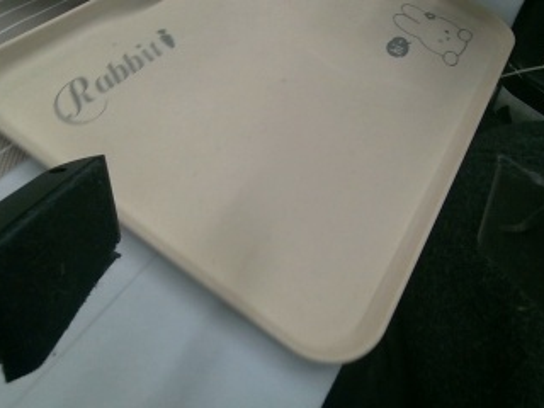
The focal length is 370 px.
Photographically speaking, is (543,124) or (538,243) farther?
(543,124)

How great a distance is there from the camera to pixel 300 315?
0.186 metres

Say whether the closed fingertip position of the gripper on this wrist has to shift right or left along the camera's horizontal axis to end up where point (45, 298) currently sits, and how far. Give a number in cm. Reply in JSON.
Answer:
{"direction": "left", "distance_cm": 4.6}

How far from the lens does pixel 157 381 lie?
0.527 ft

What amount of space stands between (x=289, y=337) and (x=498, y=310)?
0.124m

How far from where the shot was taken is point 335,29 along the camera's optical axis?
0.309m

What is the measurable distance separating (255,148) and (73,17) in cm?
15.1

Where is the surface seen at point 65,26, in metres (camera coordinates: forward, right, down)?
(0.240, -0.135, -0.116)

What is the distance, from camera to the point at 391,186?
240mm

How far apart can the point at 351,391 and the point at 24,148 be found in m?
0.215

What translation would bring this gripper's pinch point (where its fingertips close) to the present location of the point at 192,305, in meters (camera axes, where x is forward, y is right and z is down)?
(0.073, -0.044, 0.054)

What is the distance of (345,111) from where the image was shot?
0.865 ft

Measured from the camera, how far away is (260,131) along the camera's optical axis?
0.784ft

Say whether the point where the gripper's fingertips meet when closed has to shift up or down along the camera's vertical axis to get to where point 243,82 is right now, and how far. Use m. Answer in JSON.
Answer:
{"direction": "up", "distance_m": 0.080}

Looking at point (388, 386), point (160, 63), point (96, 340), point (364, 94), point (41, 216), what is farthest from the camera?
point (364, 94)

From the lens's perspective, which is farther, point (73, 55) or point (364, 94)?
point (364, 94)

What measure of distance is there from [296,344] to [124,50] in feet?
0.709

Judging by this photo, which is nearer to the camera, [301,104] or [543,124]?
[301,104]

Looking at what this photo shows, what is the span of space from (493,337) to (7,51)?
32.6cm

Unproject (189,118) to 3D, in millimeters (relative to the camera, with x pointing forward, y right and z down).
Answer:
(232, -52, -54)

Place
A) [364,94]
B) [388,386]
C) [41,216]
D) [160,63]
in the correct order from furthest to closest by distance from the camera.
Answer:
[364,94] > [160,63] > [388,386] > [41,216]

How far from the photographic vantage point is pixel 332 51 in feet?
0.964

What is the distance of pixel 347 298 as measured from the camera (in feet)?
0.643

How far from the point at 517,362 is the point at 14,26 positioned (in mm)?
363

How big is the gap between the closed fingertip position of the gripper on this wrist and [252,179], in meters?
0.114

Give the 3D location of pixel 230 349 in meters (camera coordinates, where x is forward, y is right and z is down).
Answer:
(0.174, -0.020, 0.068)

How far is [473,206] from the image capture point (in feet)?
0.818
